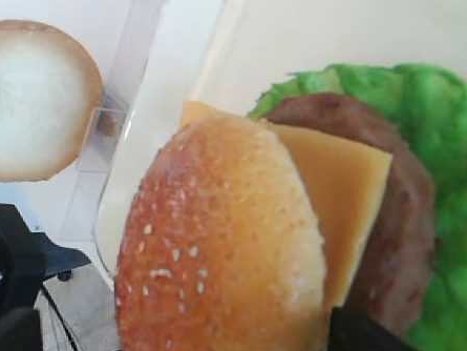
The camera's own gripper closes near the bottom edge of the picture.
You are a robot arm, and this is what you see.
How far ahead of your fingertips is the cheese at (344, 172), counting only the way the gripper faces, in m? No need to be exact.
I'd say 0.03 metres.

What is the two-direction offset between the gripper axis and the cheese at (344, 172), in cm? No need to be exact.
It's 4 centimetres to the right and 3 centimetres up in the gripper's frame.

